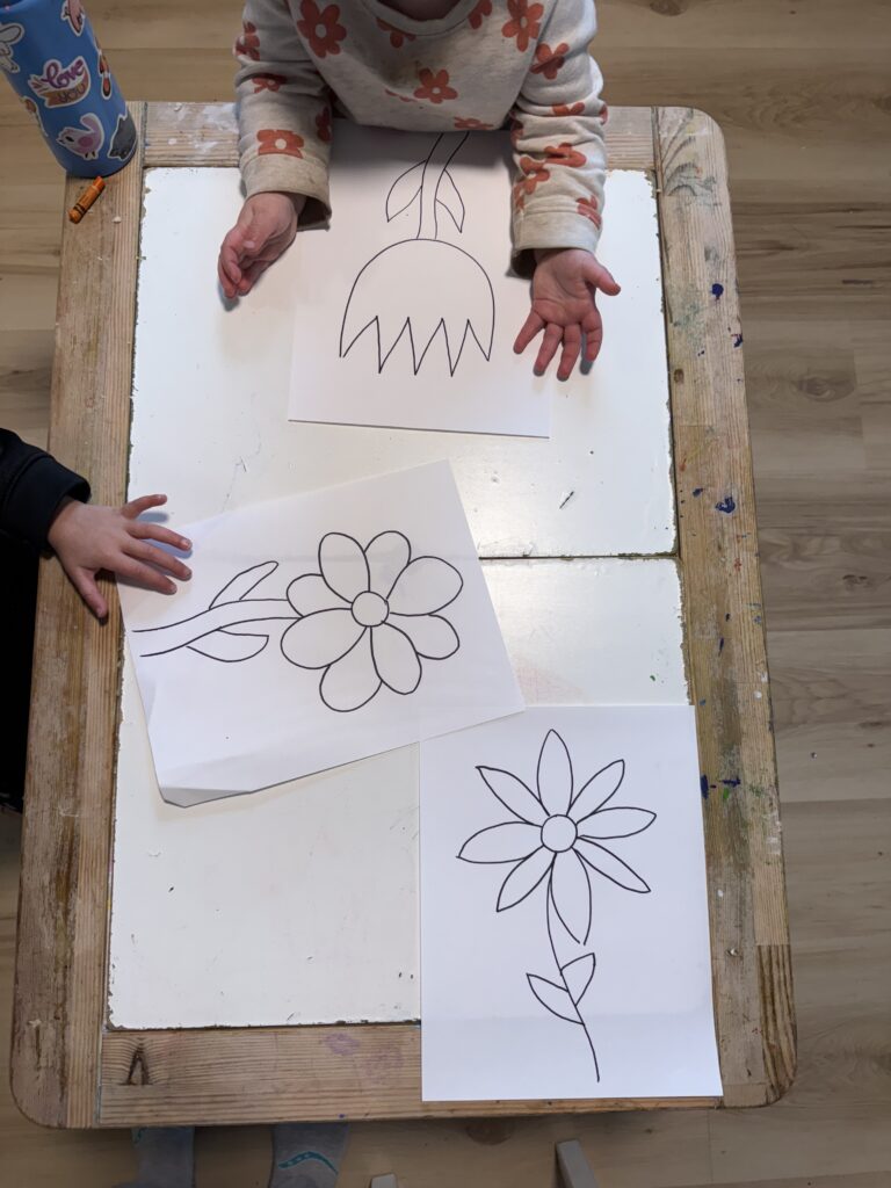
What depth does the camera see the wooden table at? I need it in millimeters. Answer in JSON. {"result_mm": 988}
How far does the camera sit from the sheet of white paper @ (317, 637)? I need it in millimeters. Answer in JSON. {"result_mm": 1000}
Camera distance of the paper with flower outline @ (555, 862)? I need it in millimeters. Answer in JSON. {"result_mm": 973}
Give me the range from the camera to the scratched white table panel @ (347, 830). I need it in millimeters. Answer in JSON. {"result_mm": 969}
